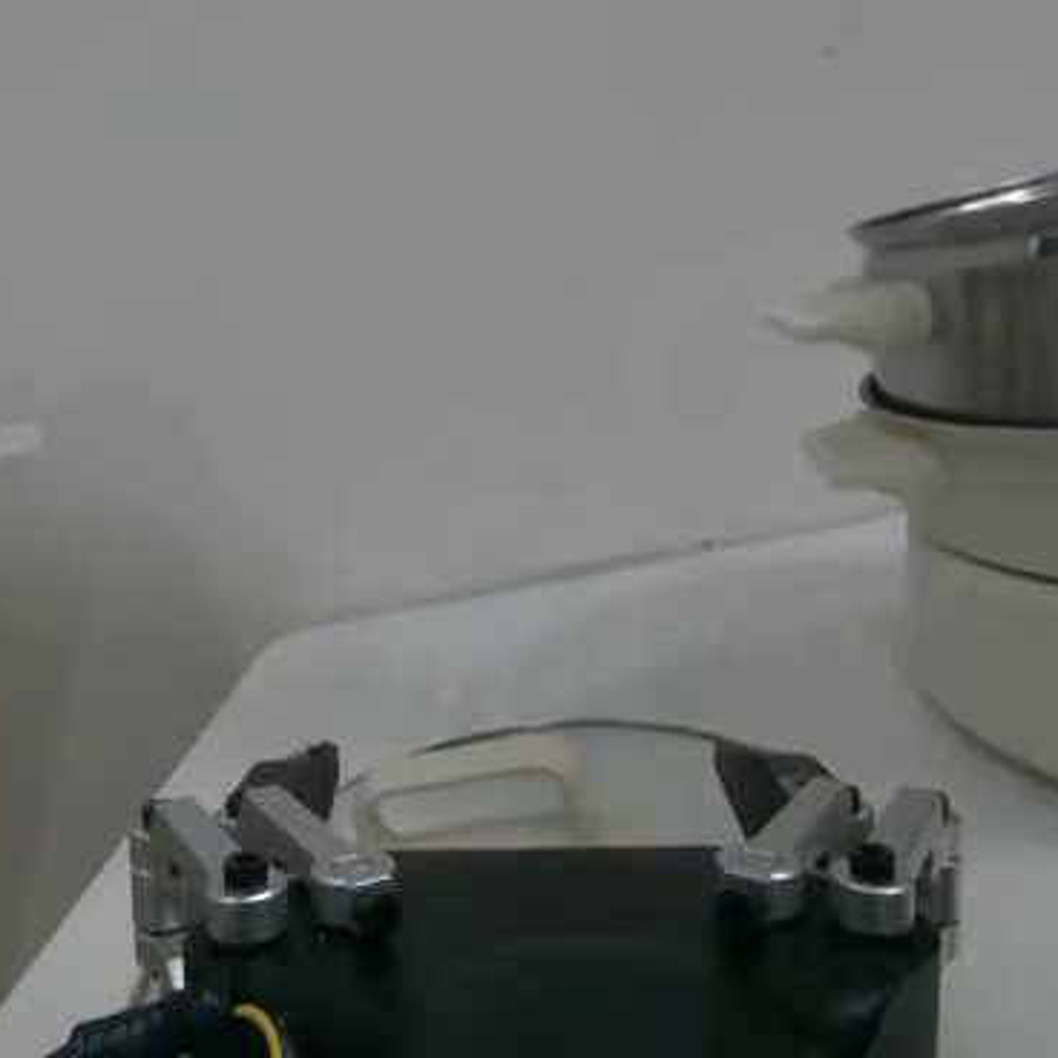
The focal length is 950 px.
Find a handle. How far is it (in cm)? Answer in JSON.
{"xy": [869, 314], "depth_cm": 35.2}
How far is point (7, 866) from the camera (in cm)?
86.5
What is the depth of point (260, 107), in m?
0.664
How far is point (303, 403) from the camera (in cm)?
72.0
